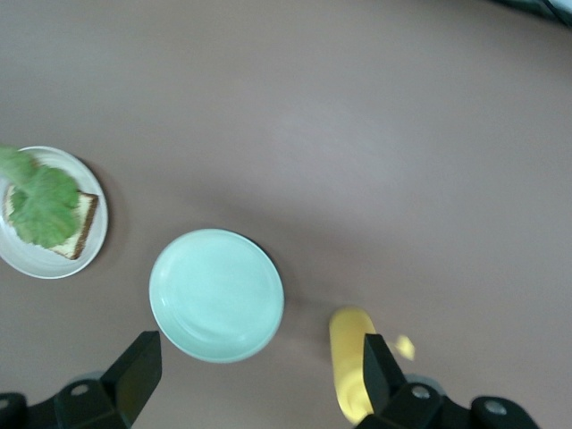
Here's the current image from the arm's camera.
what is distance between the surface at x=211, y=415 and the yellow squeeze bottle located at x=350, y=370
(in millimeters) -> approximately 312 mm
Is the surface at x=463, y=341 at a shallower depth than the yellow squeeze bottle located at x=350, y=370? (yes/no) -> no
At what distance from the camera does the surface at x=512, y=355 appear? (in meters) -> approximately 0.491 m
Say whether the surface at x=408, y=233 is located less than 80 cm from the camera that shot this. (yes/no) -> yes
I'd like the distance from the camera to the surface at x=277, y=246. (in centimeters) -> approximately 50.8 cm
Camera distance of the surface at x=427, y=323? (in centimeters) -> approximately 49.8 cm
